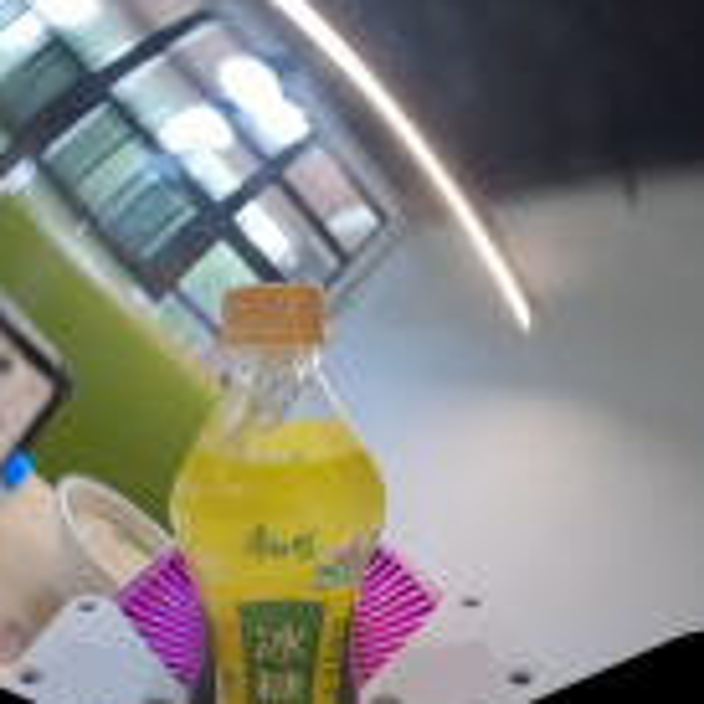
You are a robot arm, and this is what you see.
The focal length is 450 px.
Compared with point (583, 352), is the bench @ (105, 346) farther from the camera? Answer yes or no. No.
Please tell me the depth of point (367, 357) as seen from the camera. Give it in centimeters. 252 cm.
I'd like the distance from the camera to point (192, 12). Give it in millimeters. 2392 mm.
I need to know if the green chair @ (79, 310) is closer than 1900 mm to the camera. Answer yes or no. Yes.
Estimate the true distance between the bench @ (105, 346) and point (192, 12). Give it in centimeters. 289 cm.
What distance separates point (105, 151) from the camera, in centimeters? 239 cm.
